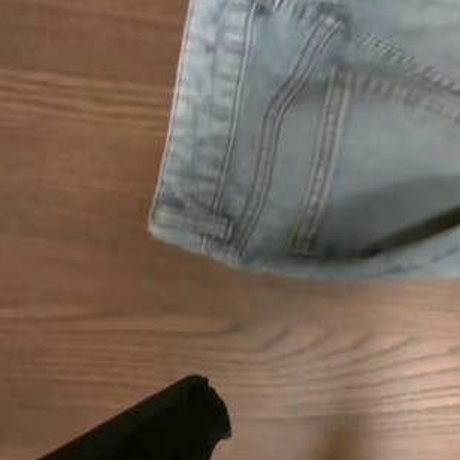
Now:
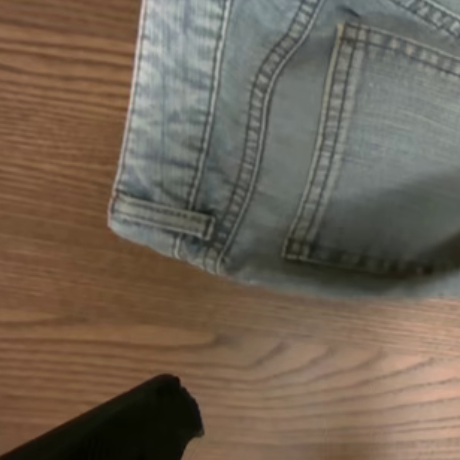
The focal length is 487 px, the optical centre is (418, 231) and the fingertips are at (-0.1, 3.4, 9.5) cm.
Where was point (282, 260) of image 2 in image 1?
[287, 254]
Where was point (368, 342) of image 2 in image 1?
[359, 325]
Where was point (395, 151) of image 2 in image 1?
[374, 165]
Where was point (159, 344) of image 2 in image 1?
[185, 331]
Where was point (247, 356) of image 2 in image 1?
[258, 340]
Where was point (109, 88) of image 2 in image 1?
[149, 122]
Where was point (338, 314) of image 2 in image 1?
[333, 301]
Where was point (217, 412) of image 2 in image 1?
[233, 392]
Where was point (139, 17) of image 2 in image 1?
[177, 67]
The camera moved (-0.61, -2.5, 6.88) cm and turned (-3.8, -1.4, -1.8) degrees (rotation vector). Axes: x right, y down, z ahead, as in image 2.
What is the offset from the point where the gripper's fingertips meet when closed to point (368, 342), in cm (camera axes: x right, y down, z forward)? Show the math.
Same point in image 1: (359, 325)
Lens distortion: small
With the camera's turn undone = (359, 325) rotated by (3.8, 1.4, 1.8) degrees = (369, 290)
Shift in y = 290 - 342 = -52 px
Pixels from centre = 290 - 231 = 59 px
Depth = (focal length · move down - pixels from centre · move ahead) / shift = (487 · (-2.5) - 59 · 6.88) / (-52) = (-1217.5 - 405.92) / (-52) = -1623.42 / (-52) = 31.2 cm
Right of the camera = (x - centre x) · depth / focal length = (368 - 418) · 31.2 / 487 = -3.2 cm
Down from the camera = (y - centre y) · depth / focal length = (342 - 231) · 31.2 / 487 = 7.1 cm
Offset = (right, down, depth) - fingertips = (-3.2, 7.1, 31.2) - (-0.1, 3.4, 9.5) = (-3.1, 3.7, 21.7) cm
Would closing now pinch that exact spot? no
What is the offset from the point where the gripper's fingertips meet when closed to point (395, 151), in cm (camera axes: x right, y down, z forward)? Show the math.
Same point in image 1: (374, 165)
Lens distortion: small
With the camera's turn undone = (374, 165) rotated by (3.8, 1.4, 1.8) degrees = (388, 131)
Shift in y = 131 - 151 = -20 px
Pixels from centre = 131 - 231 = -100 px
Depth = (focal length · move down - pixels from centre · move ahead) / shift = (487 · (-2.5) - (-100) · 6.88) / (-20) = (-1217.5 - (-688)) / (-20) = -529.5 / (-20) = 26.5 cm
Right of the camera = (x - centre x) · depth / focal length = (395 - 418) · 26.5 / 487 = -1.3 cm
Down from the camera = (y - centre y) · depth / focal length = (151 - 231) · 26.5 / 487 = -4.4 cm
Offset = (right, down, depth) - fingertips = (-1.3, -4.4, 26.5) - (-0.1, 3.4, 9.5) = (-1.2, -7.8, 17.0) cm
Would closing now pinch that exact spot? no
